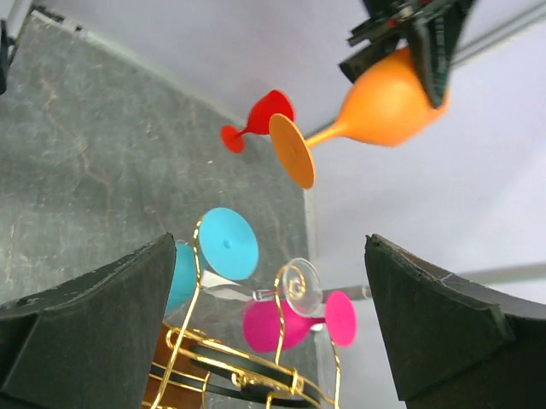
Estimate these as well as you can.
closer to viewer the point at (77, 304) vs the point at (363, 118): The point at (77, 304).
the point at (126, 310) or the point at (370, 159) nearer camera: The point at (126, 310).
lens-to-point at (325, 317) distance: 0.44 m.
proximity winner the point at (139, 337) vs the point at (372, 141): The point at (139, 337).
